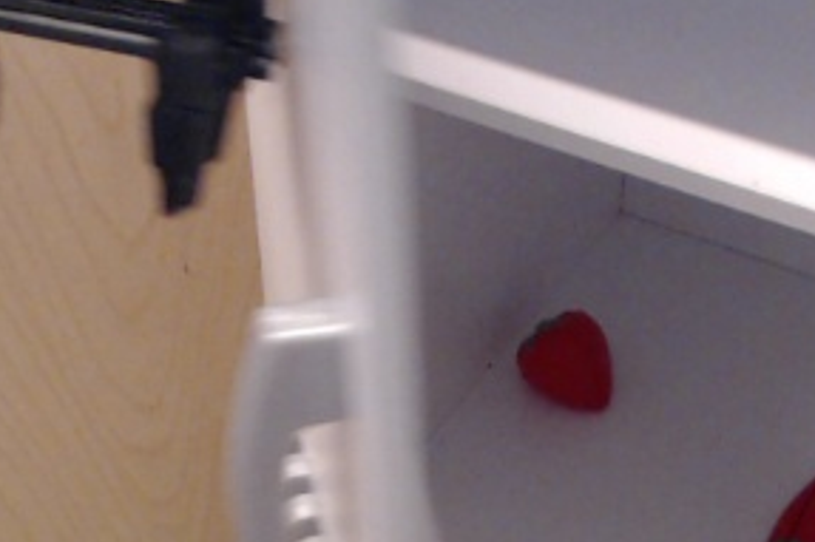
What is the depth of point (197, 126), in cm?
39.6
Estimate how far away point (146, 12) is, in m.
0.392
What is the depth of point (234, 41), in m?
0.388
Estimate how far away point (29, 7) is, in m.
0.394
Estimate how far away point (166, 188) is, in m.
0.414
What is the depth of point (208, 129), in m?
0.398
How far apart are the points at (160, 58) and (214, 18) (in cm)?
1.5
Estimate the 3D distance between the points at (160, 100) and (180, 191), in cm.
2.7
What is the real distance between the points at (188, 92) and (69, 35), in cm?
3.3
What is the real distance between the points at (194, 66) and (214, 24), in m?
0.011
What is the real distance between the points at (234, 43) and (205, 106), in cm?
1.5
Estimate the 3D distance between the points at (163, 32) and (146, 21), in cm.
0.6
